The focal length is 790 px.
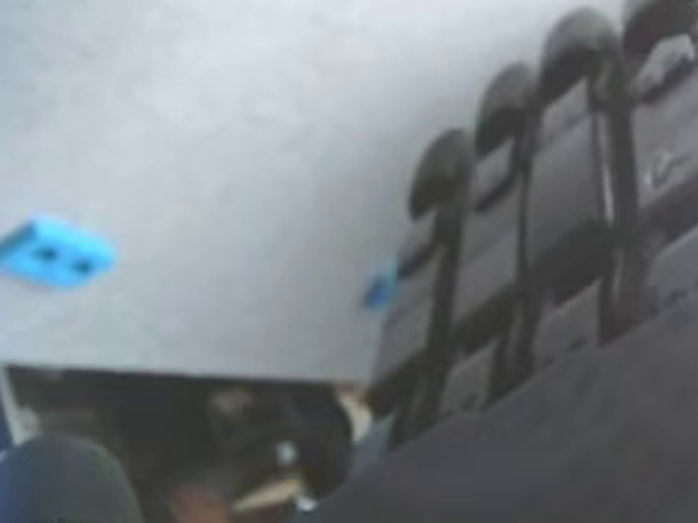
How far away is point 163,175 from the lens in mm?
330

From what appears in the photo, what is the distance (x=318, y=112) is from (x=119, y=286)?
12.8 centimetres

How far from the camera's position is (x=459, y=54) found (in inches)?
13.32

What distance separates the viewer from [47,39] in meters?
0.252

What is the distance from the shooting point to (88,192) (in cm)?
31.9

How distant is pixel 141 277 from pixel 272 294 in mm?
92

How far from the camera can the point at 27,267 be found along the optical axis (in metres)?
0.332

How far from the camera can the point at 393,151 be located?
0.385m

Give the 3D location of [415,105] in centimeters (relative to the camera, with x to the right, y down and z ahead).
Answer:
(3.0, -7.0, 35.6)

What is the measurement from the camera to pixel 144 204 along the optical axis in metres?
0.340

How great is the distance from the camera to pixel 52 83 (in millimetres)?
267

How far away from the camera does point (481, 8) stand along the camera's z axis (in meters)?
0.317

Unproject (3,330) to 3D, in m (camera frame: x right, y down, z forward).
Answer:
(-0.151, 0.031, 0.374)

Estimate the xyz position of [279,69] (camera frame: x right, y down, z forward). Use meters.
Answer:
(-0.025, -0.071, 0.303)
